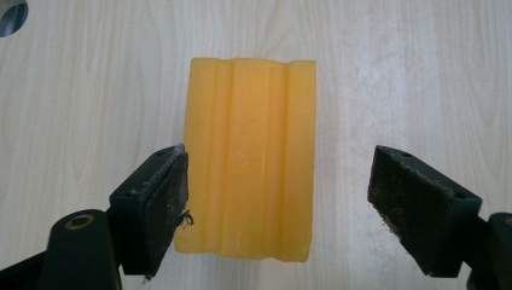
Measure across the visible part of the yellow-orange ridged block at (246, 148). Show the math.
Actual size ~ 10.4 cm
Edges: (242, 256), (250, 59)
Size in the image = sqrt((250 - 242)**2 + (256 - 59)**2) = 197 px
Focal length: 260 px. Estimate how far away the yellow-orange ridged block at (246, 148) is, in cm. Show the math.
Distance = focal length * actual size / size in the image = 260 * 10.4 / 197 = 13.7 cm
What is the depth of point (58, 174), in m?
0.230
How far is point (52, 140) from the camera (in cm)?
23.5
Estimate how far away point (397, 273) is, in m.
0.203
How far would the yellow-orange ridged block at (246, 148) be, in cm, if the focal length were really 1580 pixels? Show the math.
Distance = focal length * actual size / size in the image = 1580 * 10.4 / 197 = 83.4 cm
